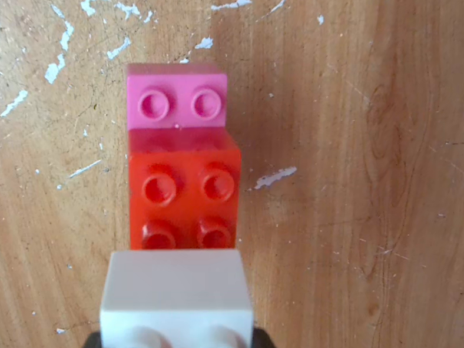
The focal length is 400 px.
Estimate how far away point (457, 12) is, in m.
0.230
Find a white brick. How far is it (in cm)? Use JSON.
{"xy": [175, 297], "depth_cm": 8.7}
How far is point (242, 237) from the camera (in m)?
0.259
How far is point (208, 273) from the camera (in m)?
0.093
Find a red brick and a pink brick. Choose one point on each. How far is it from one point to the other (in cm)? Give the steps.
Red brick: pixel (184, 186), depth ≈ 11.5 cm
Pink brick: pixel (175, 101), depth ≈ 12.7 cm
Gap across the image ≈ 2.4 cm
Depth gap = 12.7 - 11.5 = 1.2 cm
Distance = sqrt(gap across the image^2 + depth gap^2) = sqrt(2.4^2 + 1.2^2) = 2.7 cm
